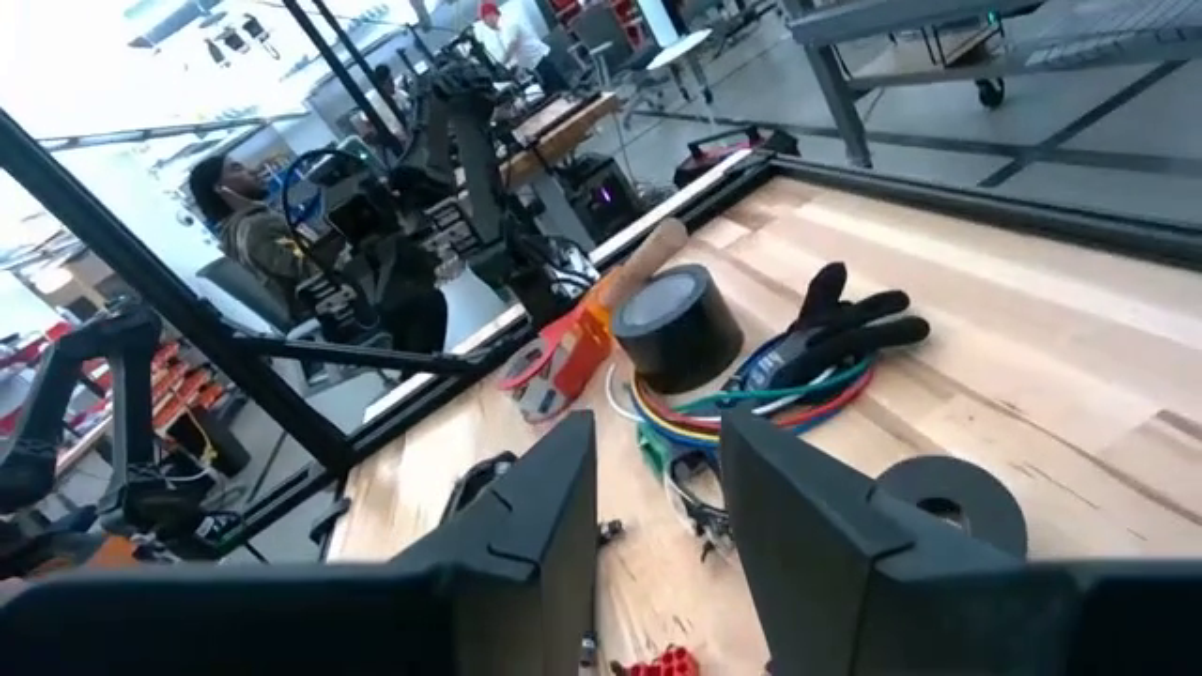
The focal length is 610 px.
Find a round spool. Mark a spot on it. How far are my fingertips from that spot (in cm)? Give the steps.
Where the fingertips would meet: at (657, 437), depth: about 10.9 cm
Round spool: at (678, 335), depth: about 52.8 cm
Forward = object depth - fingertip depth = 52.8 - 10.9 = 41.9 cm
Right of the fingertips: about 5.9 cm
Down from the fingertips: about -1.7 cm
Total distance = sqrt(forward^2 + right^2 + down^2) = sqrt(41.9^2 + 5.9^2 + (-1.7)^2) = 42.3 cm
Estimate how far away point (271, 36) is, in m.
4.446
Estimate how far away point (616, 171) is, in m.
3.018
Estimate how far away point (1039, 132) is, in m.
2.100
